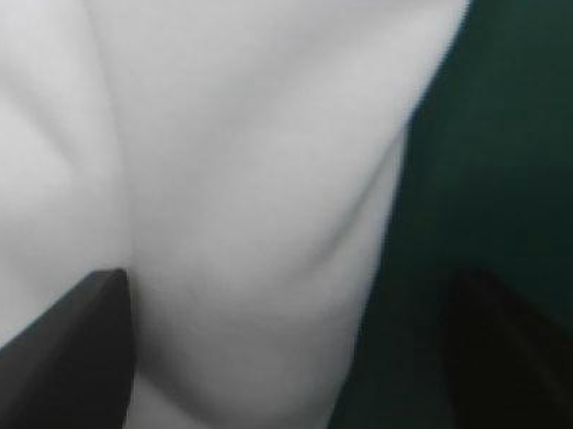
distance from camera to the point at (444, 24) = 11 centimeters
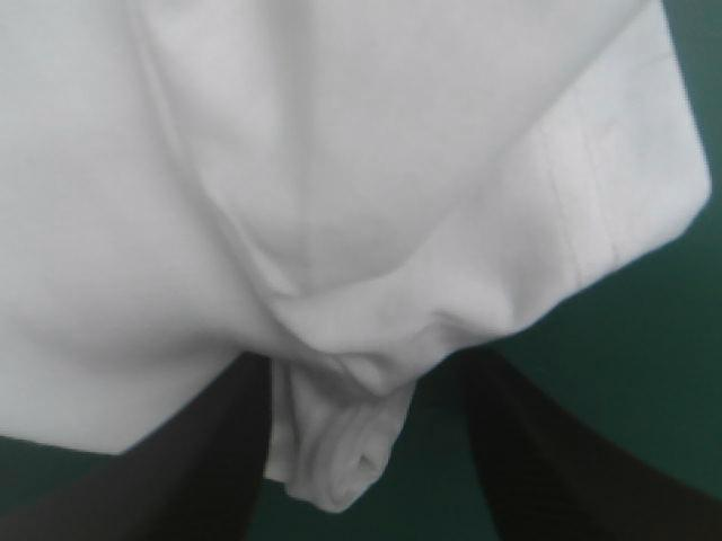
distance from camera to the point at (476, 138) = 8 centimeters
